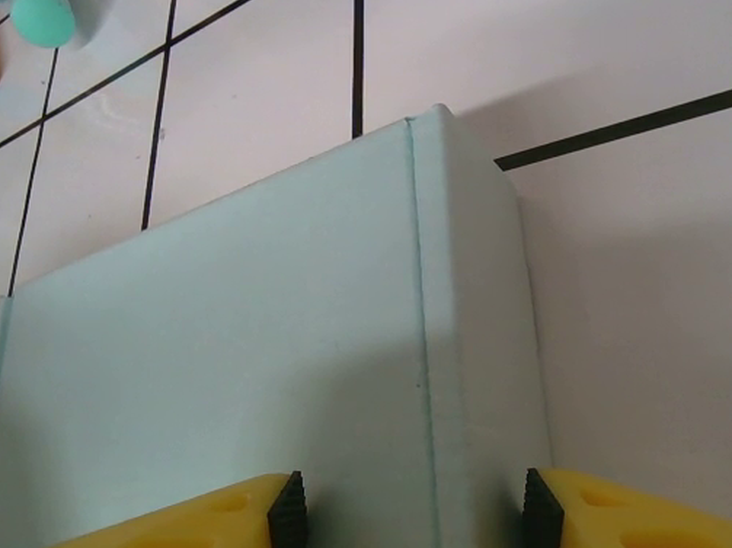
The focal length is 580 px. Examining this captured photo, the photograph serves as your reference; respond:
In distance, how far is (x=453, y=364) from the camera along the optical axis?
0.086 metres

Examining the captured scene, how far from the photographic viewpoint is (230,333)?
11.6cm

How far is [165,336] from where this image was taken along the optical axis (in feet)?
0.419

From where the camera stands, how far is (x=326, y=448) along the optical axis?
9.6 centimetres

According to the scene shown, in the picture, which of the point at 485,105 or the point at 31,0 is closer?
the point at 485,105

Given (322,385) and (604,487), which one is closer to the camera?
(604,487)

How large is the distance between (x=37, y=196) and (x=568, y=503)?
287 millimetres

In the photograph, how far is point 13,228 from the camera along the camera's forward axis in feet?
0.952

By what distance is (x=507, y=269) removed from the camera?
4.47 inches

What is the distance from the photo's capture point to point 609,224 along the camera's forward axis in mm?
119

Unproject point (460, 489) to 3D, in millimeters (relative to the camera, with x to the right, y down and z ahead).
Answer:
(14, 31, 81)

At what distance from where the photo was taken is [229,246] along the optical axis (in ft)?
0.403

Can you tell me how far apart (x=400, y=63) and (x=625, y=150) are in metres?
0.073

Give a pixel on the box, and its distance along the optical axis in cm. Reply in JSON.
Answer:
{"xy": [229, 372], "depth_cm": 11.4}

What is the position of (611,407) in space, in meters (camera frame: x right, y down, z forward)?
(0.048, 0.026, 0.109)

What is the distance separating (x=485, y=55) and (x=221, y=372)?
10.3 centimetres

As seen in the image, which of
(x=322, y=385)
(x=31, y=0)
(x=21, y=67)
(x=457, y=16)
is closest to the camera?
(x=322, y=385)

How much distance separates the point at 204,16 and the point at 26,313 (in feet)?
0.451
